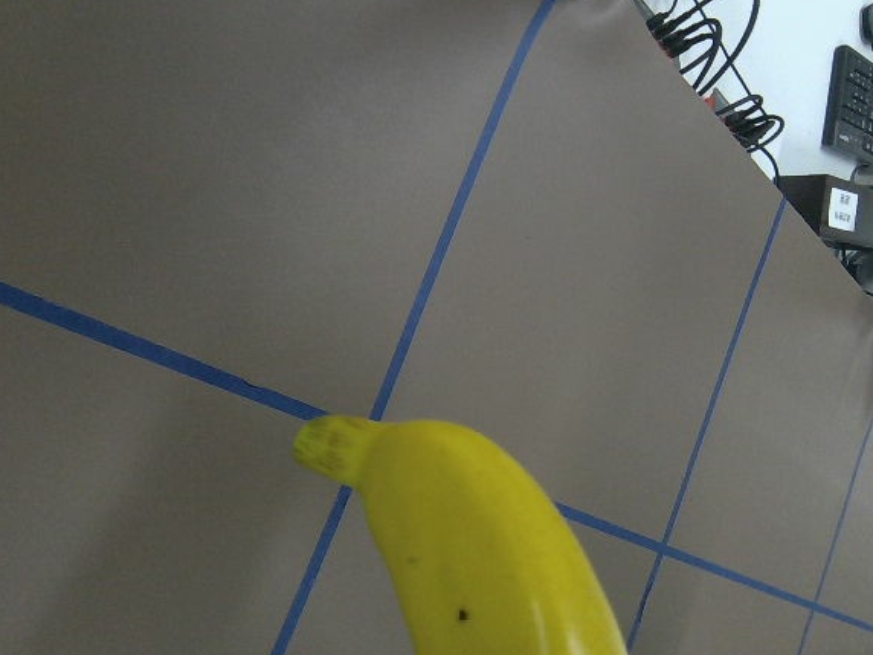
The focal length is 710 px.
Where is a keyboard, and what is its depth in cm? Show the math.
Position in the image: (863, 92)
Endpoints: (860, 54), (860, 161)
Span in the image = 161 - 54 = 107 px
Real span ≈ 15.5 cm
Distance = focal length · real span / span in the image = 710 · 15.5 / 107 = 102.9 cm
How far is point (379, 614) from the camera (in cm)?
51.1
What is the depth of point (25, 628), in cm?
37.3
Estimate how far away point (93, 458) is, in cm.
38.2
